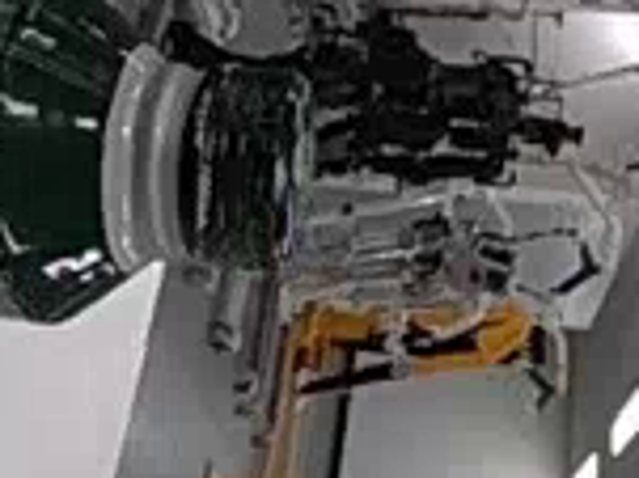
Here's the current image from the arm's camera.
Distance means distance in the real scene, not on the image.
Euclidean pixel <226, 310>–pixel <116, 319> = 376.8 cm
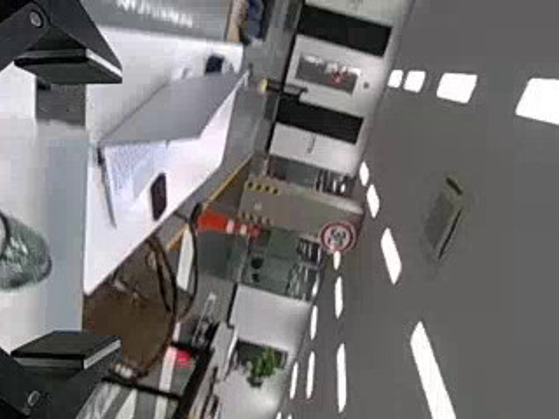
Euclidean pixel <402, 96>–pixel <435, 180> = 356.5 cm
